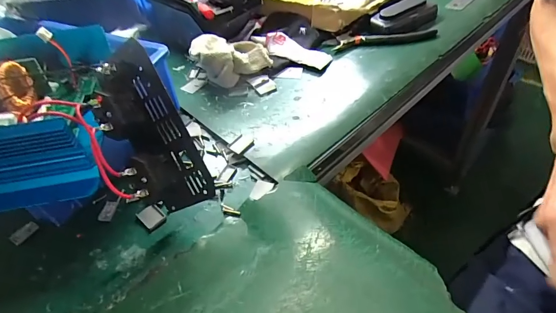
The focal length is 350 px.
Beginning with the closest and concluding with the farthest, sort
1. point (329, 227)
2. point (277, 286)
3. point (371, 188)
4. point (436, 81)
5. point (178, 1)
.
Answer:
1. point (277, 286)
2. point (329, 227)
3. point (178, 1)
4. point (436, 81)
5. point (371, 188)

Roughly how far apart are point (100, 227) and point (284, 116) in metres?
0.211

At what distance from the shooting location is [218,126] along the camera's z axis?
14.94 inches

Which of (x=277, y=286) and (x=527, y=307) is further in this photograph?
(x=527, y=307)

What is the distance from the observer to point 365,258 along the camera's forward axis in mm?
268

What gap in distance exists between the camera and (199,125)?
0.391m

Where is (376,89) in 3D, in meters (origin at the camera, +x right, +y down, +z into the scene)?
(0.117, -0.079, 0.410)

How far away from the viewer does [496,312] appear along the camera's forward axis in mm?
369

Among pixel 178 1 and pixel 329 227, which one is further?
pixel 178 1

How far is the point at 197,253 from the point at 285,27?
359 millimetres

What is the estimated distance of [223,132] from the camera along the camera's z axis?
37.2 centimetres

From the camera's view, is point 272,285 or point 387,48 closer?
point 272,285

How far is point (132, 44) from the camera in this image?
27.0 cm

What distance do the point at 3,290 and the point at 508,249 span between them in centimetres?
50.8

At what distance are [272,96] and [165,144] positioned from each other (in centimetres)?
16.8

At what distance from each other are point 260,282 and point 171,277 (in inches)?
2.77

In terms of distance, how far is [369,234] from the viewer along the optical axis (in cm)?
28.7

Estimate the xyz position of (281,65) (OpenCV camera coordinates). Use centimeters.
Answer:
(0.4, -11.8, 45.0)

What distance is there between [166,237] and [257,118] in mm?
161

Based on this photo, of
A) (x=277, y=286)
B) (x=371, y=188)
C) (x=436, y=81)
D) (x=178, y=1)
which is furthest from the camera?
(x=371, y=188)

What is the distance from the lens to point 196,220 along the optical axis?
30.8 centimetres

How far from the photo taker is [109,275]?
27.7 centimetres

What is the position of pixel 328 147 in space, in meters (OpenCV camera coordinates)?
(0.051, -0.009, 0.349)
